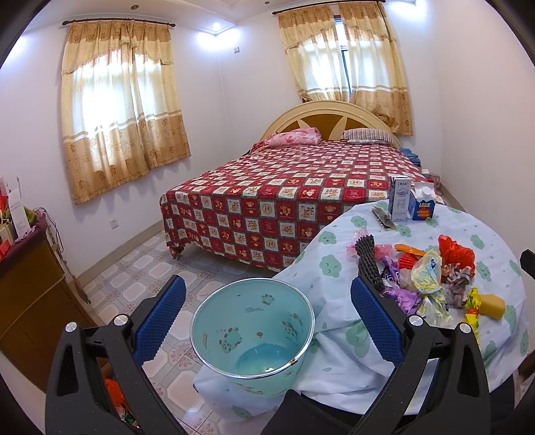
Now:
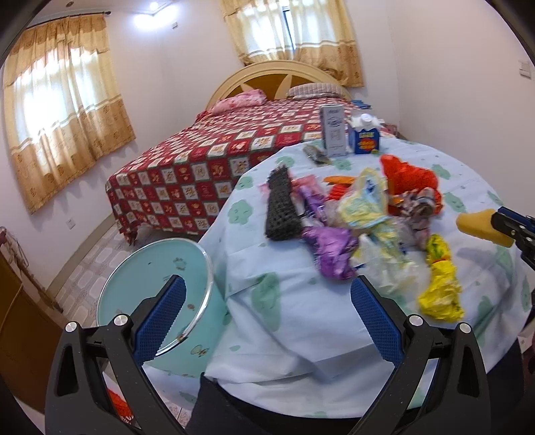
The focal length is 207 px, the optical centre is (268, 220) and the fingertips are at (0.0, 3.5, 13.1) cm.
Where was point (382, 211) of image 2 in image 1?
[438, 282]
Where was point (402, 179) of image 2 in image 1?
[451, 254]
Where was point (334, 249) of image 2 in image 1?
[408, 305]
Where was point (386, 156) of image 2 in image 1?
[442, 235]
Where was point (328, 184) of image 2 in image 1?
[396, 251]
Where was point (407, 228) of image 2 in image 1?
[450, 292]
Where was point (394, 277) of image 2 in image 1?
[440, 325]
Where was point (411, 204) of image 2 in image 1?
[454, 275]
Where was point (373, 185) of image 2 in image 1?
[435, 263]
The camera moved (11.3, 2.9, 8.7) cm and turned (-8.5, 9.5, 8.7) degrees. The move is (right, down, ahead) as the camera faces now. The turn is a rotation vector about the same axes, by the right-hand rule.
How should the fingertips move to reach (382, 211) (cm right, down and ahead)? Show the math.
In image 1: (438, 282)
Lens distortion: too large to triangulate
Estimated depth ≈ 18.8 cm
Right of the camera ≈ 11.7 cm
Down from the camera ≈ -0.9 cm
Offset = (right, down, depth) - fingertips = (11.7, -0.9, 18.8) - (0.0, 3.5, 13.1) = (11.7, -4.4, 5.7) cm
If I closed now, would that point be between the fingertips? no
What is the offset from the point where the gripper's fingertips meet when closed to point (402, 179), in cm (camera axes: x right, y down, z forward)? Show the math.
In image 1: (451, 254)
Lens distortion: too large to triangulate
Estimated depth ≈ 23.5 cm
Right of the camera ≈ 18.4 cm
Down from the camera ≈ -5.6 cm
Offset = (right, down, depth) - fingertips = (18.4, -5.6, 23.5) - (0.0, 3.5, 13.1) = (18.4, -9.1, 10.4) cm
If I closed now, would that point be between the fingertips? no
